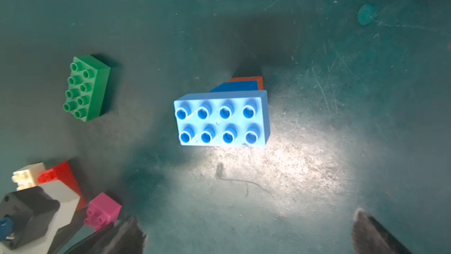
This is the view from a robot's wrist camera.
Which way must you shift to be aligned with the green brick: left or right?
left
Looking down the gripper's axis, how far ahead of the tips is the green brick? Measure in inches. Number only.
7.2
